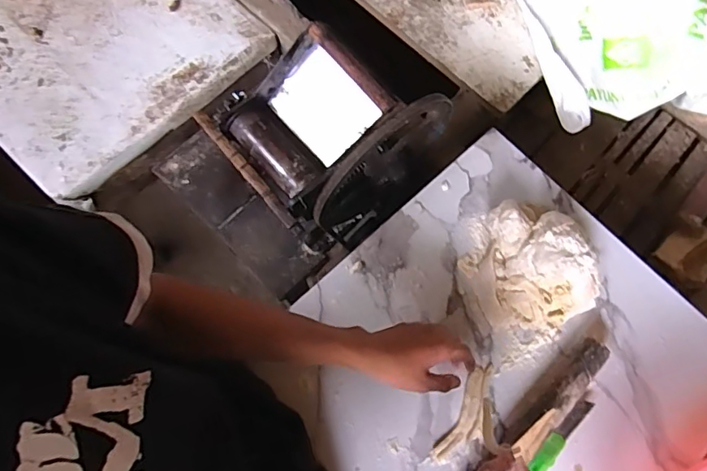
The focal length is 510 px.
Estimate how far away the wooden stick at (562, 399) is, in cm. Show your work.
Endpoints: (606, 345), (512, 451)
Real span ≈ 17.4 cm
Span in pixels = √((606 - 512)² + (451 - 345)²) = 142 px
Depth = focal length × real span / span in pixels = 510 × 17.4 / 142 = 62.5 cm
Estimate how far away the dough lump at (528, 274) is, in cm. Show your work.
Endpoints: (492, 207), (553, 340)
Real span ≈ 19.3 cm
Span in pixels = √((553 - 492)² + (340 - 207)²) = 146 px
Depth = focal length × real span / span in pixels = 510 × 19.3 / 146 = 67.4 cm
